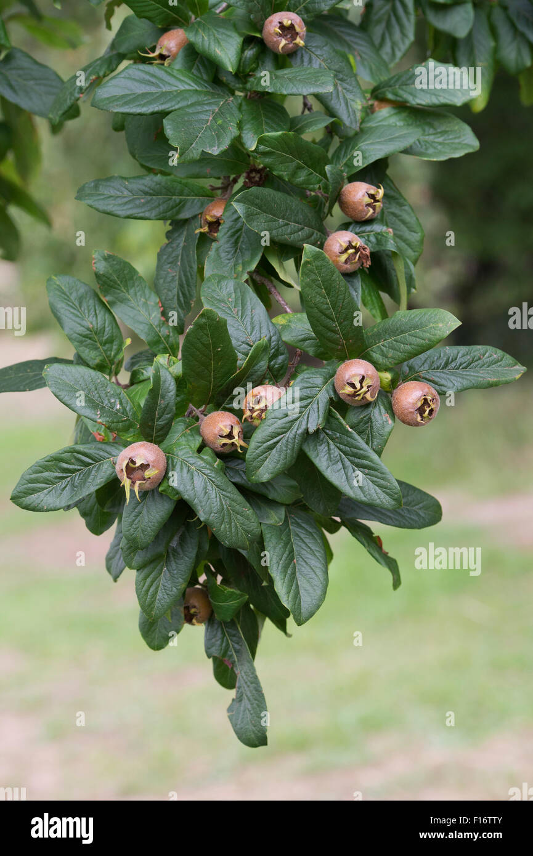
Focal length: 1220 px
### Width across the unripe green fruit at (140,467), please.
3.0 cm.

### Range to the unripe green fruit at (140,467)?
74.4 cm.

